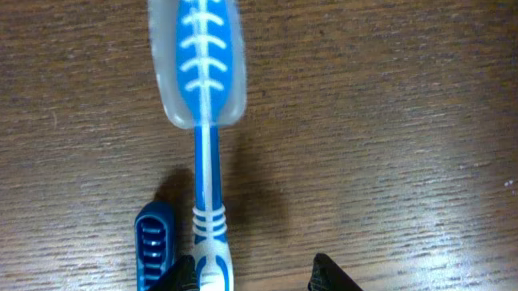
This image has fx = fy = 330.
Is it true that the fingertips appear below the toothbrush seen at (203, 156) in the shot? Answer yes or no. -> Yes.
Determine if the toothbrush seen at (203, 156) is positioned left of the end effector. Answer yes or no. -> Yes.
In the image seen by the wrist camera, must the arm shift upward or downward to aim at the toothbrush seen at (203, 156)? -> Up.
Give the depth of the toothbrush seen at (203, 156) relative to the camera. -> 3.5 inches.
